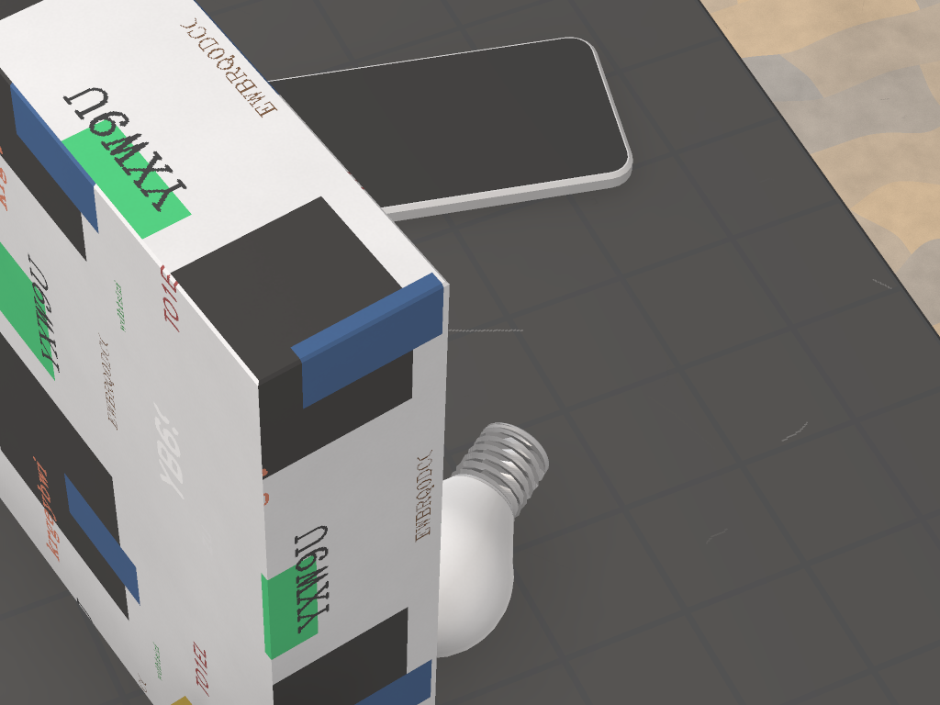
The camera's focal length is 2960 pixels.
Question: What depth does the camera see point column 361, row 574 at? Give it in mm. Tell me briefly.
Answer: 808 mm, roughly.

Question: Point column 566, row 589 from the phone at pixel column 470, row 127, distance? Give it in mm. Answer in a sentence.
Answer: It's about 200 mm.

Question: Estimate, in the real 3D scene, the distance from point column 659, row 26 to point column 191, row 671. Give it in mm. Tell me briefly.
Answer: About 369 mm.

Question: Does the gap between the lens and the phone at pixel column 470, row 127 exceed 500 mm? Reply YES or NO.
Answer: YES

Question: distance between point column 361, row 574 and point column 409, row 162? Give it in mm. Tell me briefly.
Answer: Approximately 303 mm.

Question: Which object lies further away from the lens, point column 659, row 26 or point column 120, row 506? Answer in a sentence.
Answer: Point column 659, row 26 lies farther out.

Question: How far back is point column 191, row 671 relative to point column 145, row 333, as seen by the camera? Give it in mm. Answer in a sentence.
Answer: It's 118 mm farther away.

